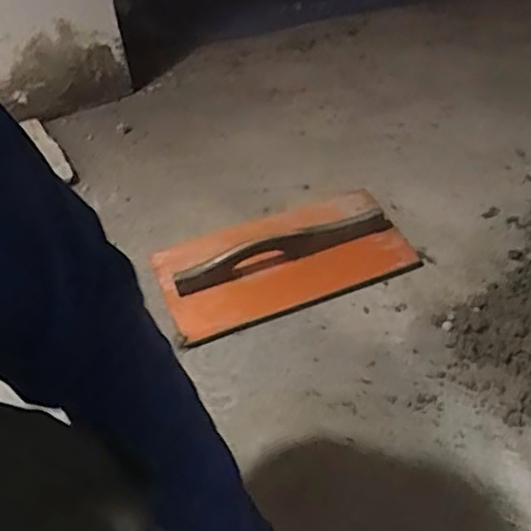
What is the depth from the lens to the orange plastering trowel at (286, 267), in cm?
85.1
